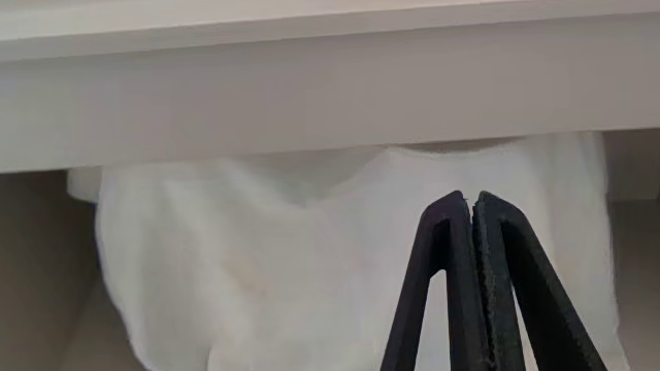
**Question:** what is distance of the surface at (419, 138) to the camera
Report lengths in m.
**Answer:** About 0.466 m.

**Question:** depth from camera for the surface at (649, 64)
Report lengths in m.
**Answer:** About 0.410 m.

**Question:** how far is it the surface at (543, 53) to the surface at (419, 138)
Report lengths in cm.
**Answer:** About 10.2 cm.

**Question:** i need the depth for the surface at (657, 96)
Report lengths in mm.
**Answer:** About 426 mm.

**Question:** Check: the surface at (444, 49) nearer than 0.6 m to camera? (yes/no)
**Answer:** Yes.

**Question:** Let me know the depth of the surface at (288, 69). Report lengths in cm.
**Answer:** About 43.3 cm.

